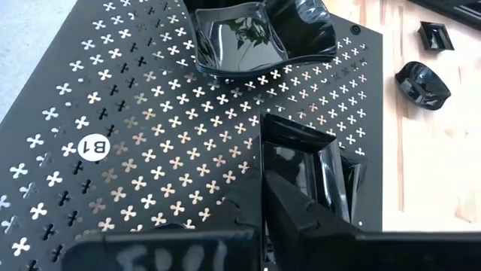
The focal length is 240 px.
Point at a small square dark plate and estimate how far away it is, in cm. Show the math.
Position in the image: (433, 31)
Endpoints: (420, 35), (450, 39)
Size in pixels = sqrt((450 - 420)^2 + (39 - 35)^2) = 30 px
Physical size: about 6.0 cm
Distance from the camera = focal length * physical size / size in pixels = 240 * 6.0 / 30 = 48.0 cm
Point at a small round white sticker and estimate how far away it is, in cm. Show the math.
Position in the image: (94, 144)
Endpoints: (93, 134), (93, 161)
Size in pixels = 161 - 134 = 27 px
Physical size: about 1.5 cm
Distance from the camera = focal length * physical size / size in pixels = 240 * 1.5 / 27 = 13.3 cm
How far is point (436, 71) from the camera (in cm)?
45.3
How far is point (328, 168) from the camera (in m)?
0.150
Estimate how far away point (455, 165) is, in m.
0.394
